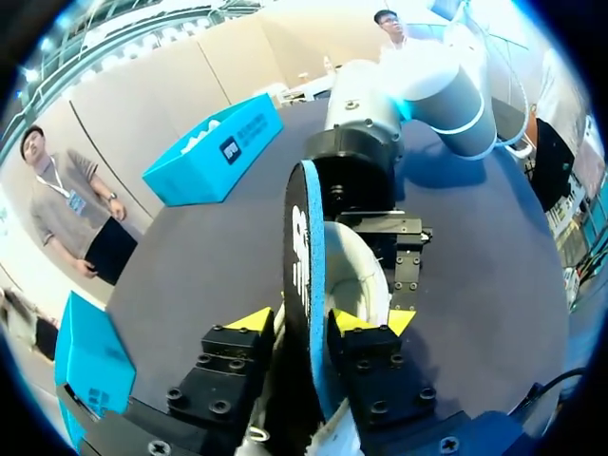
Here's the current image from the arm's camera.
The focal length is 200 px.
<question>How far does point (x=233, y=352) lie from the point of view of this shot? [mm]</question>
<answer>approximately 72 mm</answer>
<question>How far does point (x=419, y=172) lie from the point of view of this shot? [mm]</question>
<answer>approximately 283 mm</answer>
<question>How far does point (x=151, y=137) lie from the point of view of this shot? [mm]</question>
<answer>approximately 1255 mm</answer>
